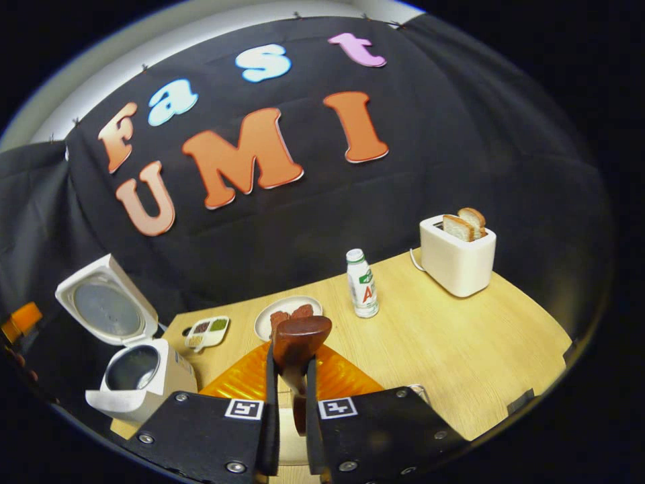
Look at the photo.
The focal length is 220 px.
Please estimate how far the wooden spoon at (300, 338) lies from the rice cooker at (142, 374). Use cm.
59 cm

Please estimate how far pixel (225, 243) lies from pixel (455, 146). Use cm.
104 cm

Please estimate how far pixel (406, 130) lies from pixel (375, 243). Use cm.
51 cm

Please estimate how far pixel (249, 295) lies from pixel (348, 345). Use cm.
57 cm

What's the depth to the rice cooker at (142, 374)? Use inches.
12 in

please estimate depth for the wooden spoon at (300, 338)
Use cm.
10 cm

